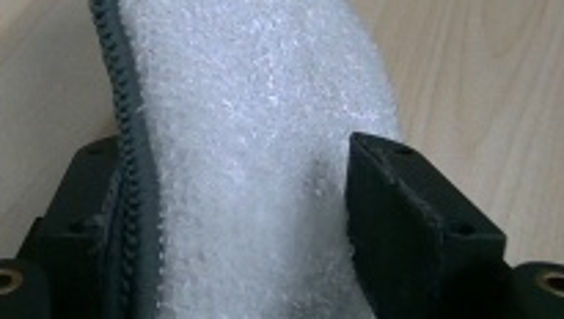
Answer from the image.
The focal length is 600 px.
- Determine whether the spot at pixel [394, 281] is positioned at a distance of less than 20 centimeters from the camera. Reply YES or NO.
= YES.
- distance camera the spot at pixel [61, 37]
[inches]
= 6.0
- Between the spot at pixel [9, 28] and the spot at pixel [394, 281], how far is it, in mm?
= 118
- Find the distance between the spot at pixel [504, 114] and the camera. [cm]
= 18.9
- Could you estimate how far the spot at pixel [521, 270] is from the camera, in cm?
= 7.5
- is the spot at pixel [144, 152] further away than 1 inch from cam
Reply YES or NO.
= YES.
